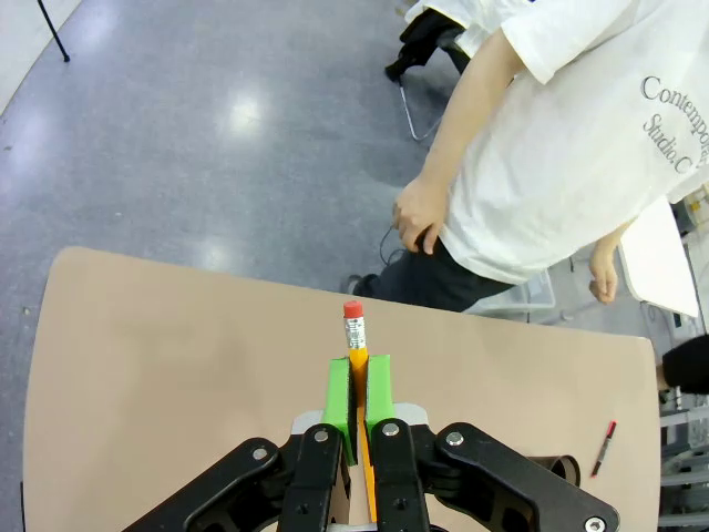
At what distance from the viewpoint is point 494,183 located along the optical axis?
1.800ft

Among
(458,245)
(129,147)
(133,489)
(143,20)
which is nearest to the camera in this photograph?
(133,489)

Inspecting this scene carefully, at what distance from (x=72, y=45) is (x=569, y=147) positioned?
6.910ft

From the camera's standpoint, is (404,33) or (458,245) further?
(404,33)

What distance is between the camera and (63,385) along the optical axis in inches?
12.98

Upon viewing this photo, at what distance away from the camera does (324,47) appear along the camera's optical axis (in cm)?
199.5

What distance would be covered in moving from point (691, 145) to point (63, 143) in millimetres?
1862

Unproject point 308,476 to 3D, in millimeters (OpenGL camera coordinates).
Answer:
(-13, -49, -89)

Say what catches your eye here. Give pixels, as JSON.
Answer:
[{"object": "orange-yellow pencil", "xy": [356, 338]}]

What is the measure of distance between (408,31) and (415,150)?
26.60 inches

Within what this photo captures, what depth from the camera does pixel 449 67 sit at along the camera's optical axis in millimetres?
2456

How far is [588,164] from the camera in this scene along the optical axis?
445mm

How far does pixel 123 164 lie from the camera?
132.7 centimetres

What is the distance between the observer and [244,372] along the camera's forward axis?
0.424 meters

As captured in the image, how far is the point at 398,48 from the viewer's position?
7.505 ft

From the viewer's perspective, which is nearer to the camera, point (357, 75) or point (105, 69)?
point (105, 69)

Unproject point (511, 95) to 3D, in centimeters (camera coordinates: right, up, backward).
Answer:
(20.3, 23.8, -47.9)

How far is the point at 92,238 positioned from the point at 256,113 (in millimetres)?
888
